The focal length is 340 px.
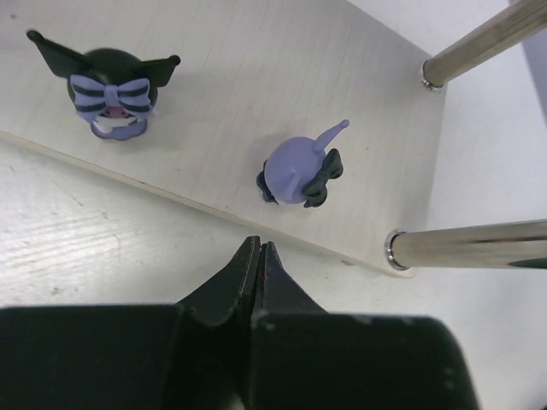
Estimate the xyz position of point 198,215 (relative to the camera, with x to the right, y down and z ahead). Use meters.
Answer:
(-0.057, 0.005, 0.263)

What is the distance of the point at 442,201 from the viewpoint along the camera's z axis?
365mm

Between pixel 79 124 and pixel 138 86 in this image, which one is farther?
pixel 79 124

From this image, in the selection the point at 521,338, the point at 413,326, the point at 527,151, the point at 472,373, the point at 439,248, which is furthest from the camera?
the point at 527,151

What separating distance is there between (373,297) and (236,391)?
268 mm

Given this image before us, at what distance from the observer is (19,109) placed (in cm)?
17.2

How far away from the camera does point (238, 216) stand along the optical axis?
0.21m

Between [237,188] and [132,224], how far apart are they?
90mm

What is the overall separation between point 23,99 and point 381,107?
237 millimetres

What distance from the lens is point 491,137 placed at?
1.355 ft

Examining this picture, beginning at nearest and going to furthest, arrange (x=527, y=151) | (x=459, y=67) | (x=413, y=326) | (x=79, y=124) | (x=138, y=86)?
(x=413, y=326)
(x=138, y=86)
(x=79, y=124)
(x=459, y=67)
(x=527, y=151)

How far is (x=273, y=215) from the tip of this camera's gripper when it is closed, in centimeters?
6.9

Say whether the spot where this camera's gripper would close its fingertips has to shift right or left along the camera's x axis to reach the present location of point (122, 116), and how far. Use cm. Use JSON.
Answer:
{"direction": "left", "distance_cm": 6.3}

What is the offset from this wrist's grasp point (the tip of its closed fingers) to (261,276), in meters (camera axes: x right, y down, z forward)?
(0.002, 0.003, -0.050)

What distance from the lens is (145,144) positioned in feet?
0.63

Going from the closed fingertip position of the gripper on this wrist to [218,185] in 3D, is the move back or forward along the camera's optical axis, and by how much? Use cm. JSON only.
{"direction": "forward", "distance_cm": 5.7}

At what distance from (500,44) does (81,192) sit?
0.32 meters

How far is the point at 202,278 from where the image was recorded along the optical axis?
257 mm

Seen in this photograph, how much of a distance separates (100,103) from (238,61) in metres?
0.11

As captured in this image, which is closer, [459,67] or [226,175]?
[226,175]

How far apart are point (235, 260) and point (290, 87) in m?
0.16

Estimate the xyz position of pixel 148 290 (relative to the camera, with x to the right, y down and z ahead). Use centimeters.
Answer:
(-8.9, 5.9, 24.2)

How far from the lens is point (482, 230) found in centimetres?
18.6

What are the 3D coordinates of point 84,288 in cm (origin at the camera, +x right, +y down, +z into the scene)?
(-12.8, 5.4, 22.7)

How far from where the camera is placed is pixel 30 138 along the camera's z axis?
0.17 meters

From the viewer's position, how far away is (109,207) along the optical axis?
0.24 metres

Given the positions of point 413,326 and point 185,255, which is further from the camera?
point 185,255
